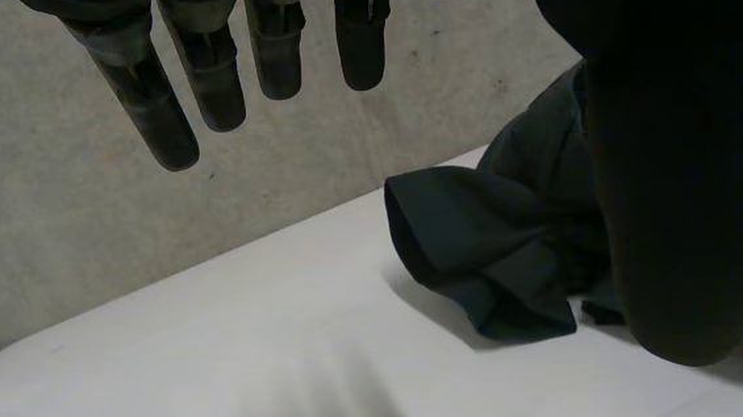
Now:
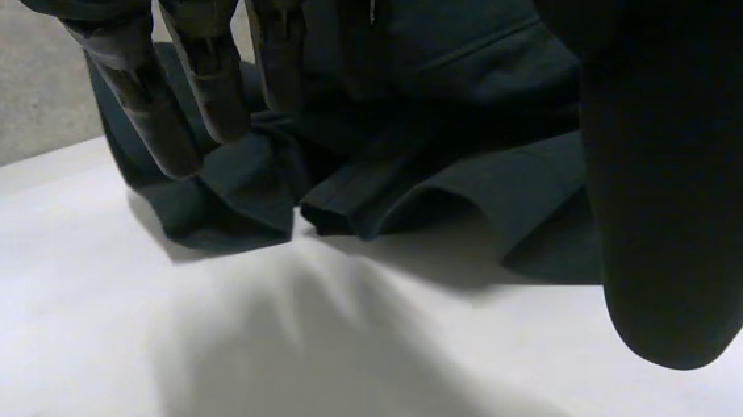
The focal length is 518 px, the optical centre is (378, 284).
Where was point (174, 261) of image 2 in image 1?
[475, 349]
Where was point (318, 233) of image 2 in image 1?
[596, 323]
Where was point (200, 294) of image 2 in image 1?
[518, 380]
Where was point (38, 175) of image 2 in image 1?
[282, 257]
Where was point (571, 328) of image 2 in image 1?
out of view
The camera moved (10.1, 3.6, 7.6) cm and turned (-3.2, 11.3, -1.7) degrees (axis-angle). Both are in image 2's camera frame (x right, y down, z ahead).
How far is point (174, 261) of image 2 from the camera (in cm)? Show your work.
Match in image 1: (475, 349)
Lens distortion: small
With the camera's turn undone = (475, 349) rotated by (3.2, -11.3, 1.7) degrees = (370, 320)
Disparity in x = 370 - 174 = 196 px
Pixels from centre = 370 - 378 = -8 px
Depth = (focal length * move right - pixels from centre * move ahead) / disparity = (518 * 10.1 - (-8) * 7.6) / 196 = (5231.8 - (-60.8)) / 196 = 5292.6 / 196 = 27.0 cm
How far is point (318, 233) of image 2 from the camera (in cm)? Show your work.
Match in image 1: (596, 323)
Lens distortion: small
With the camera's turn undone = (596, 323) rotated by (3.2, -11.3, 1.7) degrees = (482, 297)
Disparity in x = 482 - 318 = 164 px
Pixels from centre = 482 - 378 = 104 px
Depth = (focal length * move right - pixels from centre * move ahead) / disparity = (518 * 10.1 - 104 * 7.6) / 164 = (5231.8 - 790.4) / 164 = 4441.4 / 164 = 27.1 cm
